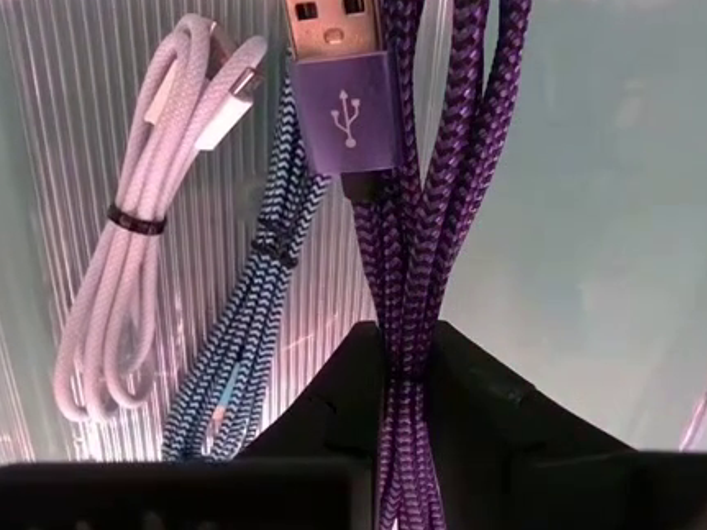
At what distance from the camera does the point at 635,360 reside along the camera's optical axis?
0.28 metres

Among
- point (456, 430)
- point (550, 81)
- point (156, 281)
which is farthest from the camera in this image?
point (550, 81)

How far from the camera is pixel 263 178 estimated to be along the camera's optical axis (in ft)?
0.50

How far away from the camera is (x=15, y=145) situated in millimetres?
130

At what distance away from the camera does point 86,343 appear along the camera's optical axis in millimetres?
137

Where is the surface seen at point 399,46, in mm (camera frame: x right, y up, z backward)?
(7, 31, -75)

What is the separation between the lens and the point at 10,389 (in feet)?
0.51

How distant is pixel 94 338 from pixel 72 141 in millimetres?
51

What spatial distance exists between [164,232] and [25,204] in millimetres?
35

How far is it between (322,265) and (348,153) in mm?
98

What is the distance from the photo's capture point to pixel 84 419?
5.73 inches

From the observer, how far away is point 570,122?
7.52 inches

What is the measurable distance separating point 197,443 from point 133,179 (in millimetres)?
90

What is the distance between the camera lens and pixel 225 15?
0.13 meters

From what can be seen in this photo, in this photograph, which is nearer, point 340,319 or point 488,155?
point 488,155

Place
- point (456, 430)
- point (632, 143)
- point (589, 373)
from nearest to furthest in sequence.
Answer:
point (456, 430) < point (632, 143) < point (589, 373)

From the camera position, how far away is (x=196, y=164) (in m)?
0.14

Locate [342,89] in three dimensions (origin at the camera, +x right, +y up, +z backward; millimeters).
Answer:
(-2, 25, -74)

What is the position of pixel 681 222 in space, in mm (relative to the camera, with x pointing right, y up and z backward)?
(154, 20, -241)

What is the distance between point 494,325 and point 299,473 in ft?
0.65

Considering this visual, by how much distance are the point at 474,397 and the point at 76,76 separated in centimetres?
12.1

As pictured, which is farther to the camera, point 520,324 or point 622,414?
point 622,414

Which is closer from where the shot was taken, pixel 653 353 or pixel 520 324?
pixel 520 324
